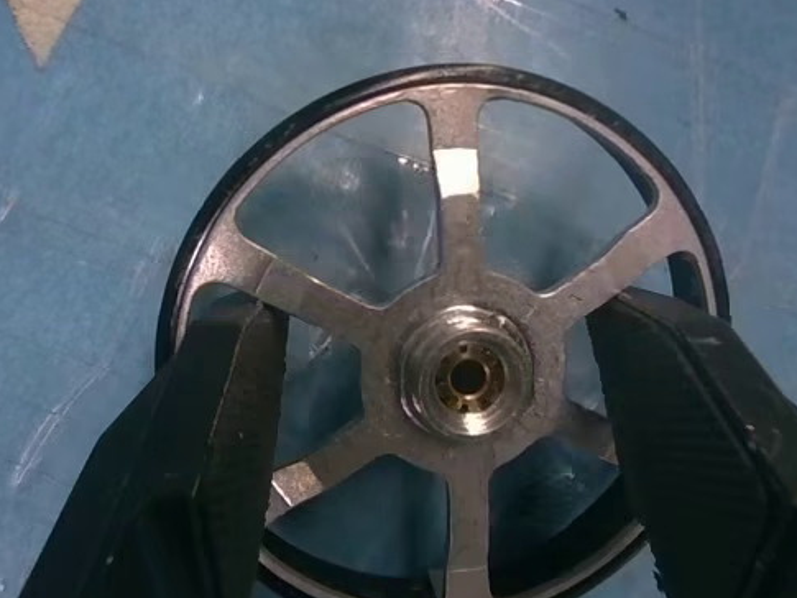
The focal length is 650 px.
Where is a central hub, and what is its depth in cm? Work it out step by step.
Pixel: (465, 360)
Endpoints: (401, 372), (531, 372)
Apparent span = 531 - 401 = 130 px
Actual span ≈ 1.8 cm
Distance = focal length · actual span / apparent span = 650 · 1.8 / 130 = 9.0 cm
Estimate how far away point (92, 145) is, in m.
0.12
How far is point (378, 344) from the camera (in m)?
0.09
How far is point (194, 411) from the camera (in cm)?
6.9
